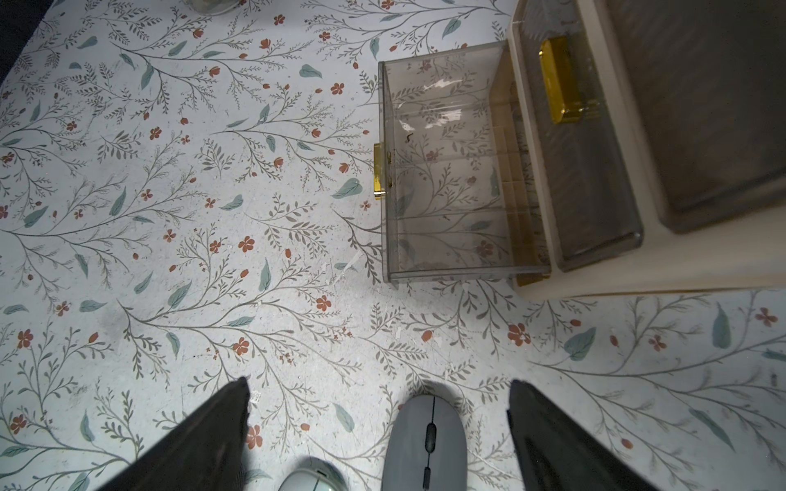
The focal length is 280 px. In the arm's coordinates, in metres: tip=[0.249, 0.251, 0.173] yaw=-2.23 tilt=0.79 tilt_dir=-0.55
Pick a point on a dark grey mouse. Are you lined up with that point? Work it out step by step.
Dark grey mouse: pixel (427, 447)
Where the gripper would land, going straight down: (402, 361)
Offset right in the picture ≈ 0.019 m
Offset up in the picture ≈ -0.055 m
Picture right, in the arm's axes = (cos(yaw), sin(yaw)) = (cos(-2.23), sin(-2.23)) = (-0.612, -0.790)
Picture up, in the arm's axes = (-sin(yaw), cos(yaw)) = (0.790, -0.612)
Move = offset right × picture right + offset up × picture up = 0.019 × (-0.612, -0.790) + (-0.055) × (0.790, -0.612) = (-0.055, 0.019) m
Goal = tip + move = (0.249, 0.251) + (-0.055, 0.019) = (0.194, 0.270) m
Distance to move = √((-0.055)² + 0.019²) = 0.058 m
Lined up (within 0.02 m)? 0.058 ≥ 0.02, so no
